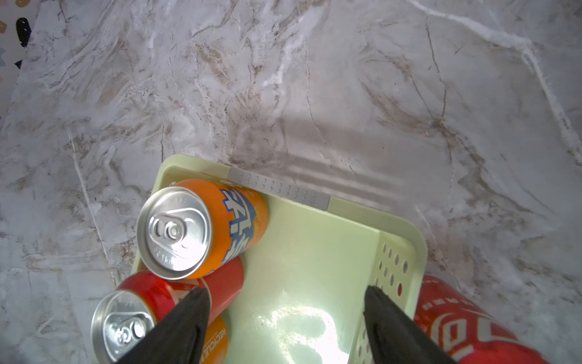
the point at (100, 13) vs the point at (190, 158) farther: the point at (100, 13)
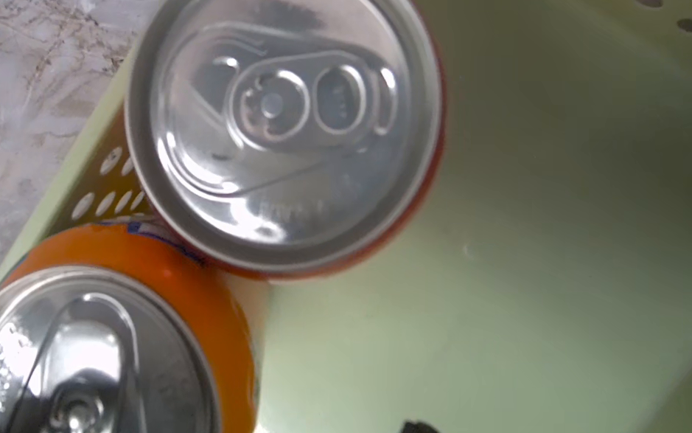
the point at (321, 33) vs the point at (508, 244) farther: the point at (508, 244)
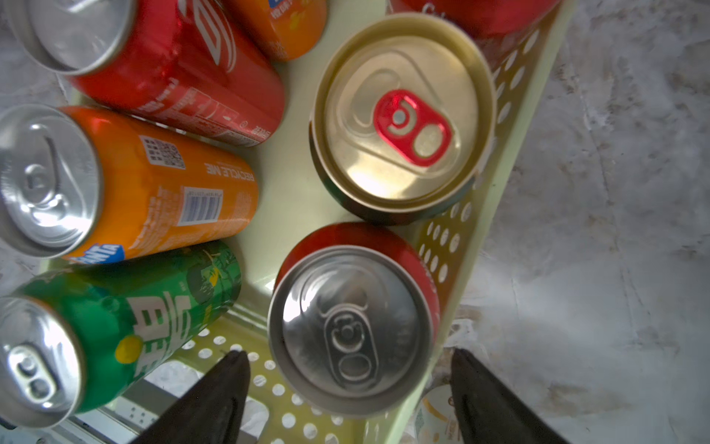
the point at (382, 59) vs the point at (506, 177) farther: the point at (506, 177)
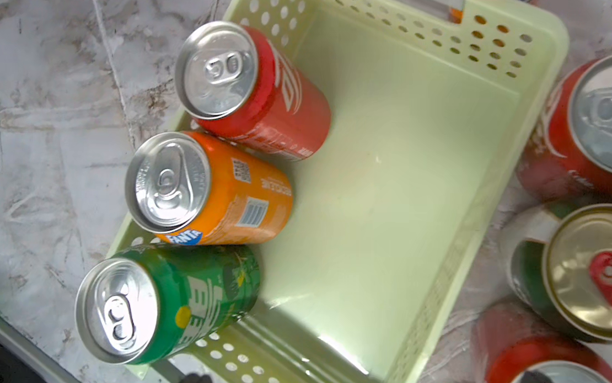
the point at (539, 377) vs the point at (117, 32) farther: the point at (117, 32)
